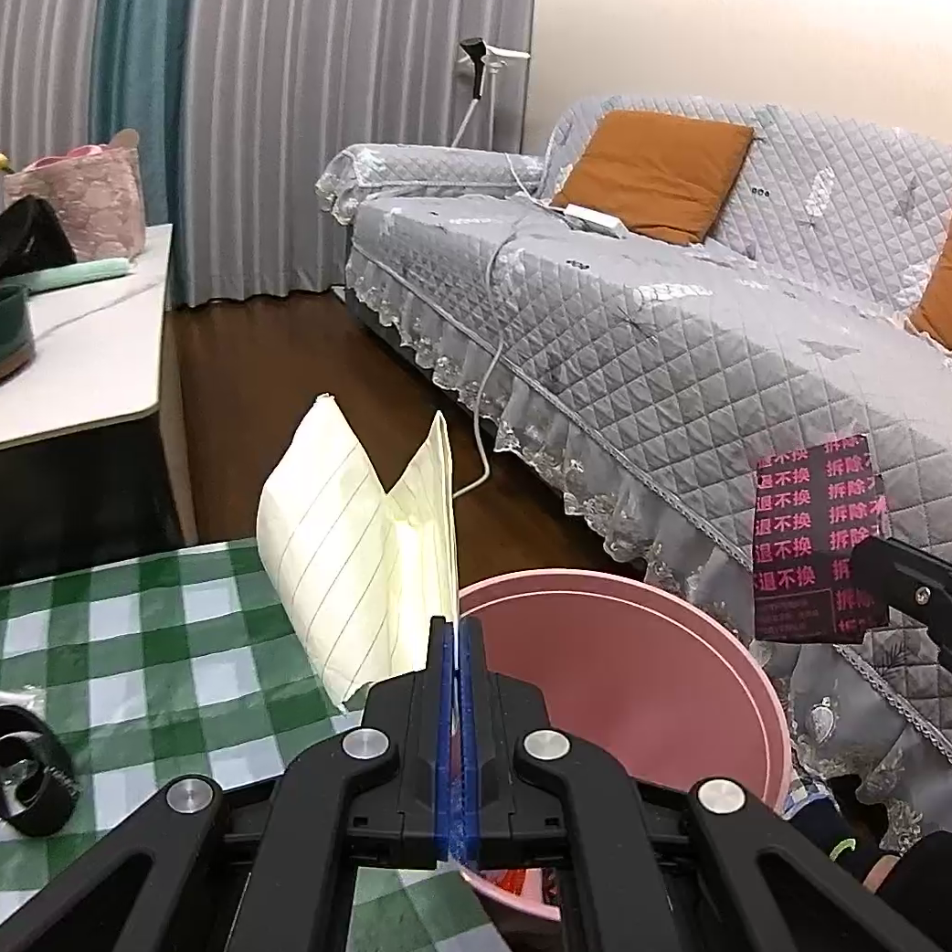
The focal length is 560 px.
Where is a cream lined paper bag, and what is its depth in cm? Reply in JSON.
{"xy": [363, 562], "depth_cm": 13.9}
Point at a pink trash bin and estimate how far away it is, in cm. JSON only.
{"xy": [631, 670], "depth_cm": 40.1}
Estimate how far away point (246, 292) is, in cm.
196.8
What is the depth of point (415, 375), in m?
1.421
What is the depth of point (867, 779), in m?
0.413
